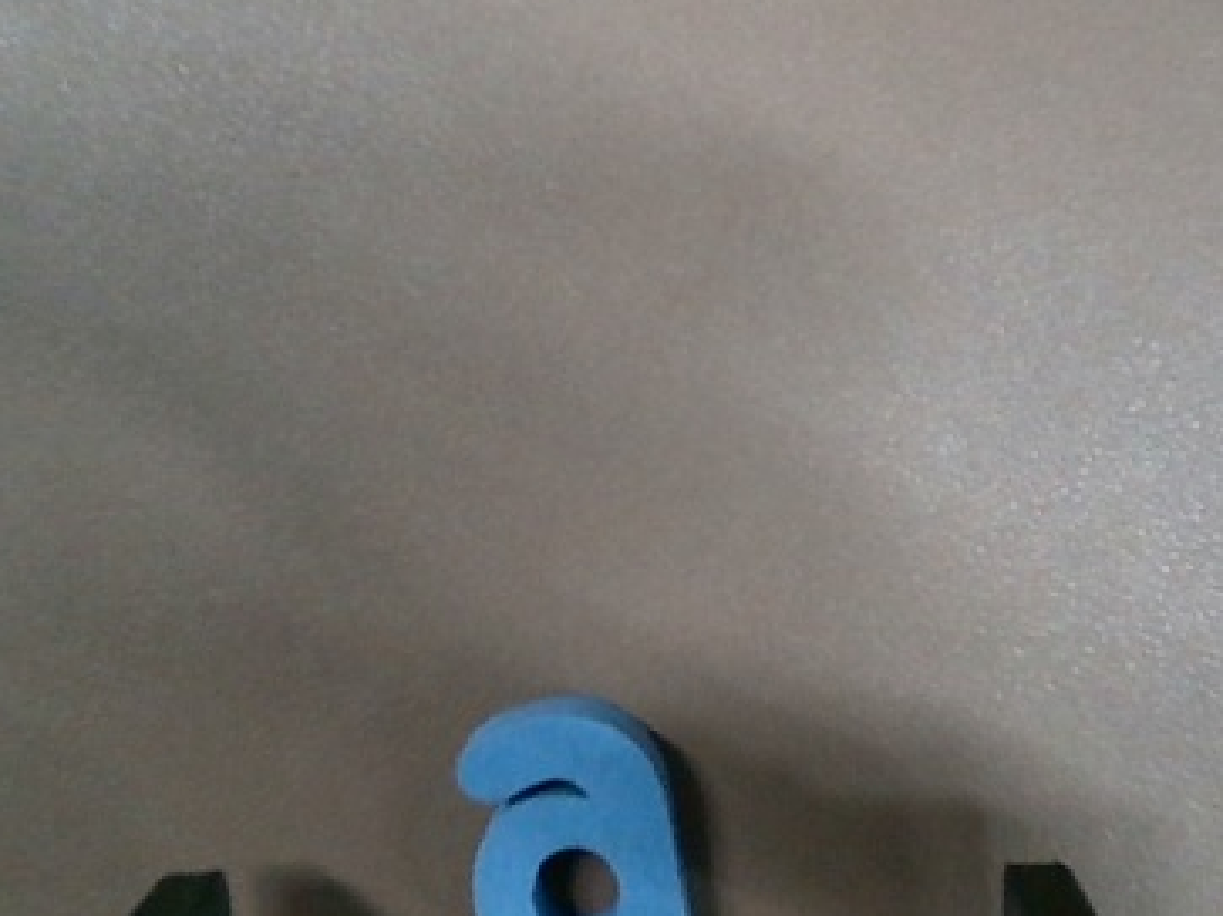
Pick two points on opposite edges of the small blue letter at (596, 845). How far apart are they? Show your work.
Physical size ~ 2.3 cm
Endpoints: (476, 862), (676, 834)
Size in the image = sqrt((676 - 476)**2 + (862 - 834)**2) = 202 px
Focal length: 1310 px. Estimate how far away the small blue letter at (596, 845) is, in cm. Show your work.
Distance from the camera = focal length * physical size / size in the image = 1310 * 2.3 / 202 = 14.9 cm
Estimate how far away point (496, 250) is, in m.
0.152
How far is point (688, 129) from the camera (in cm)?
15.2
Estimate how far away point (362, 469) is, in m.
0.153
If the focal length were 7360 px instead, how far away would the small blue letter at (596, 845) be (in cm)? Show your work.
Distance from the camera = focal length * physical size / size in the image = 7360 * 2.3 / 202 = 83.8 cm
